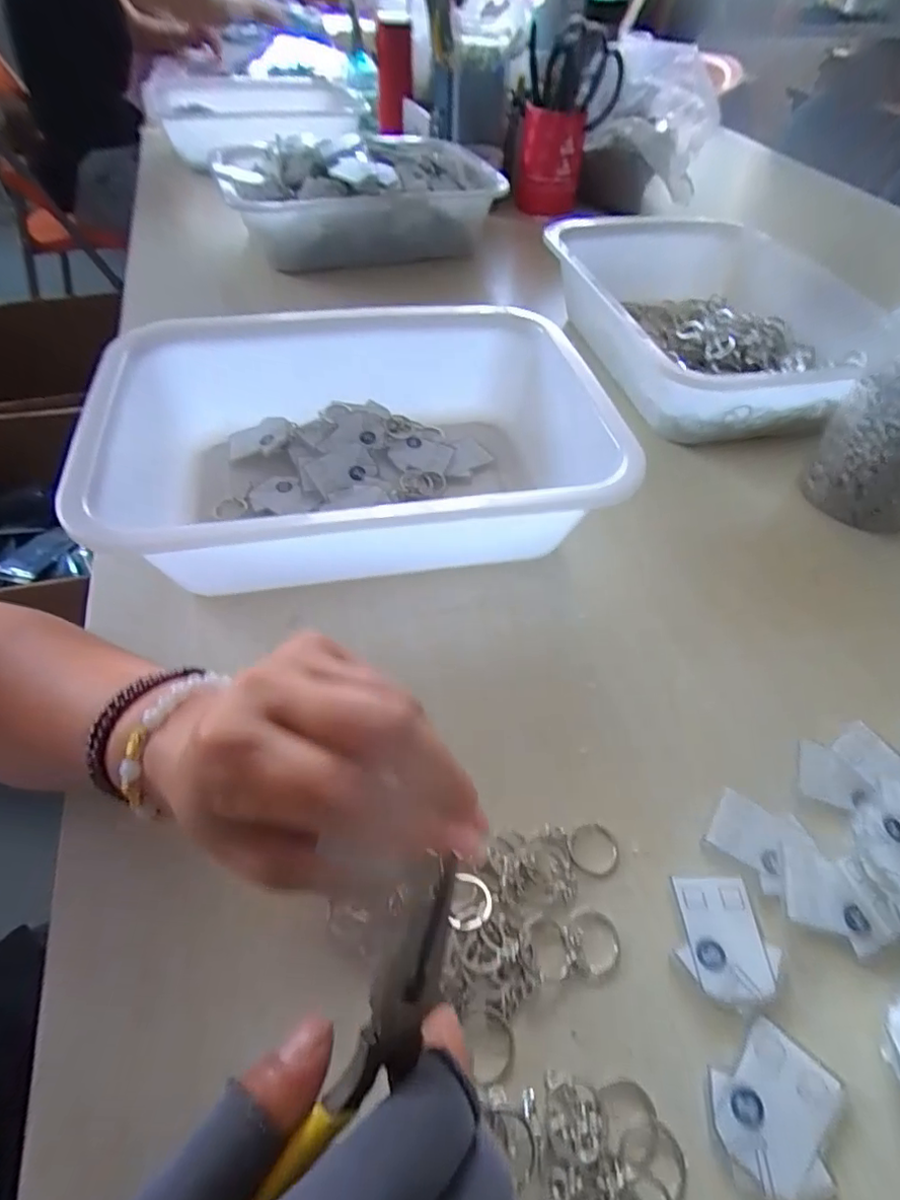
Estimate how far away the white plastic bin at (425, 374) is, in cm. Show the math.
Opposite edges: (58, 481), (640, 444)
Actual size ≈ 42.1 cm
Size in pixels = √((640 - 58)² + (481 - 444)²) = 583 px
Focal length ≈ 590 px
Distance = focal length · actual size / size in pixels = 590 · 42.1 / 583 = 42.6 cm
